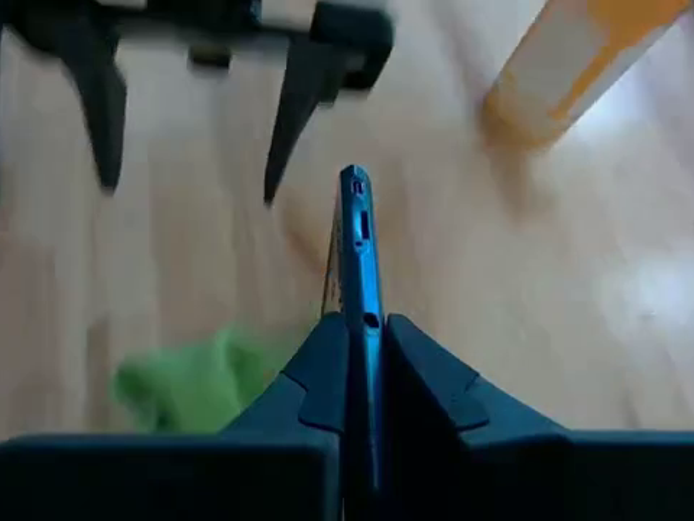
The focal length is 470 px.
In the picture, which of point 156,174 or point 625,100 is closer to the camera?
point 156,174

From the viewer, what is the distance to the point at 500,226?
0.386m

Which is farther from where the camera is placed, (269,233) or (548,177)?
(548,177)

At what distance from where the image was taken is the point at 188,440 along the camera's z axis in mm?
36

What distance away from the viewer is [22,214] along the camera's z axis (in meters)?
0.319

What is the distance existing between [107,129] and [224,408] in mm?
168

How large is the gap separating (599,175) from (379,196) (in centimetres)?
20.6

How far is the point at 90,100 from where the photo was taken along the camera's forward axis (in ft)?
0.711

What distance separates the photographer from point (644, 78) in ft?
1.563

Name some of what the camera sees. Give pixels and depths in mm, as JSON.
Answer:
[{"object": "thin dark flat tablet", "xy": [360, 291], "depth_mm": 107}]

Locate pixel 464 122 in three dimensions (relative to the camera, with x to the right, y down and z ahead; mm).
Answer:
(104, -122, 416)

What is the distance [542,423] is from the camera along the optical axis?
6.3cm

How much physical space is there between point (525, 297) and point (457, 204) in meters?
0.090

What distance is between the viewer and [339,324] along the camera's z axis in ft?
0.319

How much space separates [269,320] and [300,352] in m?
0.249

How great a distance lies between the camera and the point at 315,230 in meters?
0.356

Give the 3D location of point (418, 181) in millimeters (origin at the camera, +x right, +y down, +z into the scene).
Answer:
(58, -64, 387)

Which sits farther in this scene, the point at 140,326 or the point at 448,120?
the point at 448,120
